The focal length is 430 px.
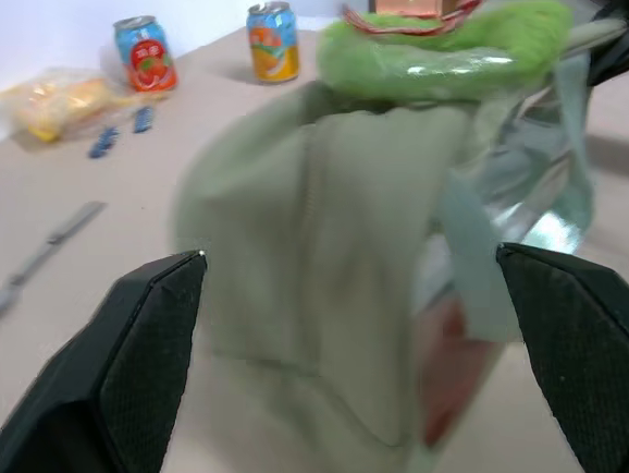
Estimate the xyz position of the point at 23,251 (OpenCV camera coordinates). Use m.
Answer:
(-0.234, 0.012, 0.340)

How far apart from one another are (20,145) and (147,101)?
0.520 feet

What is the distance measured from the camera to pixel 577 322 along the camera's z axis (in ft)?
0.240

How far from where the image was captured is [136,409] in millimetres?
66

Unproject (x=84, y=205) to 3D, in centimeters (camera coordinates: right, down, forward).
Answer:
(-20.9, -2.8, 38.7)

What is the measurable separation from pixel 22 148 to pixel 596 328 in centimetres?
58.7

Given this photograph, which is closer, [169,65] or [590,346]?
[590,346]

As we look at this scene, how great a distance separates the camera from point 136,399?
66 millimetres

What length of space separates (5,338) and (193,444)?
0.514 feet

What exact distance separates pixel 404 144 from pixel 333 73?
0.040m

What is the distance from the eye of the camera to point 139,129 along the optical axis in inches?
19.71

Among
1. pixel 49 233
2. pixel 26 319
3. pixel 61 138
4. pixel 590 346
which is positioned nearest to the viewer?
pixel 590 346

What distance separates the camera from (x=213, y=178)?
0.138 meters

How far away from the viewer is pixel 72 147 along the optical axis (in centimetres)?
48.4

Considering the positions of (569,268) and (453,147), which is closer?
(569,268)

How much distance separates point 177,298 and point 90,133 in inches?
19.74

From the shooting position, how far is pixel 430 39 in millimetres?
145

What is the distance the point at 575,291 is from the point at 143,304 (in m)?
0.075

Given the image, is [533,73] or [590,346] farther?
[533,73]

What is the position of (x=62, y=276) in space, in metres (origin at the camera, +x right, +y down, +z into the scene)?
(-0.185, 0.029, 0.311)

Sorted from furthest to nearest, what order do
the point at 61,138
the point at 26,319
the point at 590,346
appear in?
the point at 61,138 > the point at 26,319 > the point at 590,346

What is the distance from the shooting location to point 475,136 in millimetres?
133

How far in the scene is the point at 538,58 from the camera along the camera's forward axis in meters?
0.134
